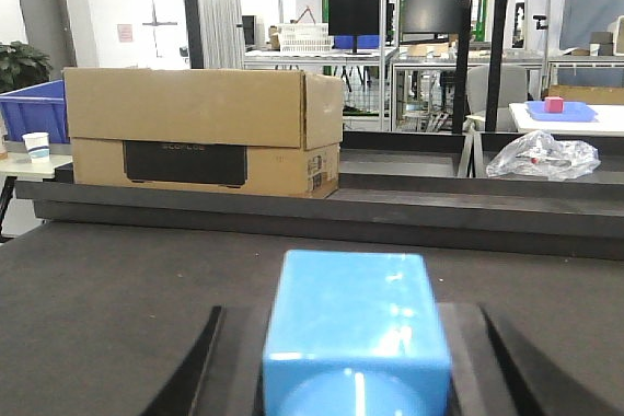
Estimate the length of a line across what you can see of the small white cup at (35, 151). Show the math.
Actual span ≈ 8.6 cm
Edge pixels: (35, 133), (35, 162)
Span in the image = 162 - 133 = 29 px
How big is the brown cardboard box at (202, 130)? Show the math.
Actual span ≈ 50.6 cm
Edge pixels: (69, 127), (341, 135)
Span in the image = √((341 - 69)² + (135 - 127)²) = 272 px
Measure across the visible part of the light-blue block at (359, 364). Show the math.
Actual span ≈ 2.9 cm
Edge pixels: (263, 364), (450, 364)
Span in the image = 450 - 263 = 187 px
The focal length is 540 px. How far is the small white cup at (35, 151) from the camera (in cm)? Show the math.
Depth = focal length · actual span / span in the image = 540 · 8.6 / 29 = 160.1 cm
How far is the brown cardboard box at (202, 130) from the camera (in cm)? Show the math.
Depth = focal length · actual span / span in the image = 540 · 50.6 / 272 = 100.5 cm
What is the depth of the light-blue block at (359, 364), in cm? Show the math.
Depth = focal length · actual span / span in the image = 540 · 2.9 / 187 = 8.4 cm
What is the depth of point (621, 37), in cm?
336.1
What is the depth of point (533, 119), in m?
2.022
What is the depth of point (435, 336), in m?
0.088
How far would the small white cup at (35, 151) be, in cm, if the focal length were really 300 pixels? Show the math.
Depth = focal length · actual span / span in the image = 300 · 8.6 / 29 = 89.0 cm
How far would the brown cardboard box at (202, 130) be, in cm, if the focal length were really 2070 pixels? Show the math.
Depth = focal length · actual span / span in the image = 2070 · 50.6 / 272 = 385.1 cm
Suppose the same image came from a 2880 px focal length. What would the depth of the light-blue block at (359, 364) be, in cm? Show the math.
Depth = focal length · actual span / span in the image = 2880 · 2.9 / 187 = 44.7 cm
